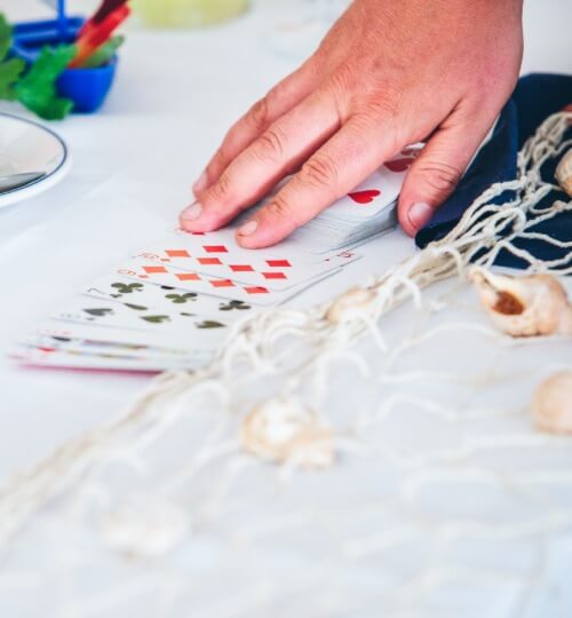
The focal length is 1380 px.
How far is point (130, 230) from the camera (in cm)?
61.4
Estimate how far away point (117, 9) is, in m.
0.738
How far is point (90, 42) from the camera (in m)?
0.738
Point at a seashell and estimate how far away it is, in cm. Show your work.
Position in the image: (287, 434)
Opposite edges: (244, 420), (333, 449)
Size in pixels = sqrt((333 - 244)^2 + (449 - 420)^2) = 94 px
Real size ≈ 3.0 cm
Distance = focal length * real size / size in pixels = 1380 * 3.0 / 94 = 44.0 cm
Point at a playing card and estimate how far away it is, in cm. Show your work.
Position in the image: (208, 284)
Opposite edges: (117, 270), (332, 272)
Size in pixels = sqrt((332 - 117)^2 + (272 - 270)^2) = 215 px
Real size ≈ 8.6 cm
Distance = focal length * real size / size in pixels = 1380 * 8.6 / 215 = 55.2 cm
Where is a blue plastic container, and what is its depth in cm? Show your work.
Position in the image: (70, 79)
Opposite edges: (21, 23), (104, 100)
Size in pixels = sqrt((104 - 21)^2 + (100 - 23)^2) = 113 px
Real size ≈ 6.1 cm
Distance = focal length * real size / size in pixels = 1380 * 6.1 / 113 = 74.5 cm
